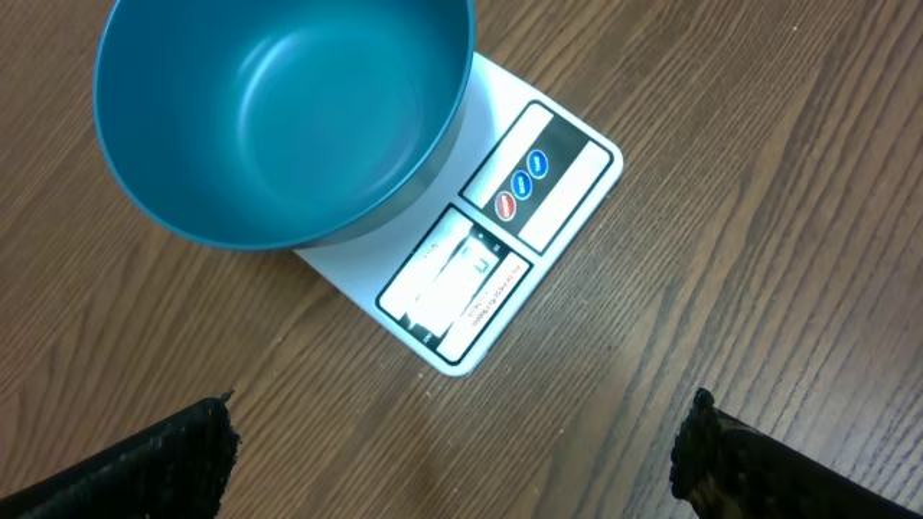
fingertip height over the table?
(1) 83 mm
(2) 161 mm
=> (2) 161 mm
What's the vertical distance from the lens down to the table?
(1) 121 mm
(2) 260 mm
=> (2) 260 mm
